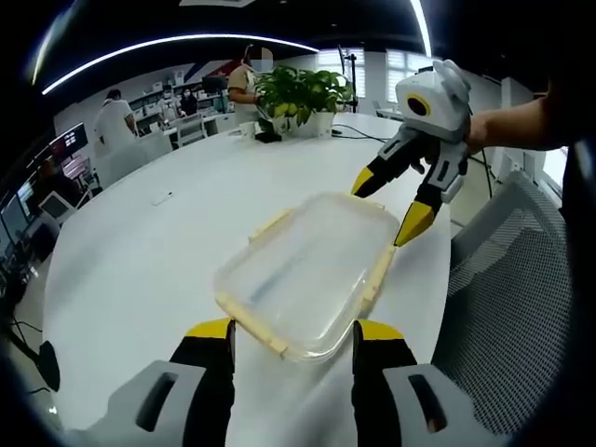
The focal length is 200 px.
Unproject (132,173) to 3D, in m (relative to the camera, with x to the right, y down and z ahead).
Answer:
(-0.790, -0.276, 0.689)

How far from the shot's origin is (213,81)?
3.157 m

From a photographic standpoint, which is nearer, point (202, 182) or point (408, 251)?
point (408, 251)

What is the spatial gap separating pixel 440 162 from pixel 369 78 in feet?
18.647

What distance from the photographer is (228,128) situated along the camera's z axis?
2887mm

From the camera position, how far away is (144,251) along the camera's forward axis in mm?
267

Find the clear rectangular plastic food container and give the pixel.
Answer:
(308, 275)

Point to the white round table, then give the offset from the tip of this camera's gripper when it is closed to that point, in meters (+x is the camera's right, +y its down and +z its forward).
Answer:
(139, 251), offset (-0.272, -0.012, 0.143)

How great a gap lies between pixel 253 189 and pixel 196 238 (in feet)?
0.554

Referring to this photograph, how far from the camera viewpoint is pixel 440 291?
0.189 meters

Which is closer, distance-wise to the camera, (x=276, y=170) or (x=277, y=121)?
(x=276, y=170)

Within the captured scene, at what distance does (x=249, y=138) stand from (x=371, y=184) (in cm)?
68.5

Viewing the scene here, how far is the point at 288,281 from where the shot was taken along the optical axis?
0.478 feet

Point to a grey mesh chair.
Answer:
(507, 279)

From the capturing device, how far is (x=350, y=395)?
120 mm

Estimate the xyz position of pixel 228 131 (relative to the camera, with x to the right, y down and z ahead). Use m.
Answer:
(-0.401, -0.597, 1.042)

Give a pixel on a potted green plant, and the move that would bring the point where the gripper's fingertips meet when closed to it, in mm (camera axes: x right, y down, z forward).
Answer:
[298, 98], offset (16, -539, 488)

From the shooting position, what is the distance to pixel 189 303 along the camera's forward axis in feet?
0.650

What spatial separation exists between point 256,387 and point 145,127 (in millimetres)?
5869

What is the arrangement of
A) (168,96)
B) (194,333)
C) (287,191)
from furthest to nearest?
(168,96), (287,191), (194,333)

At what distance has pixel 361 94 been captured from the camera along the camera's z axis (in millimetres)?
4136
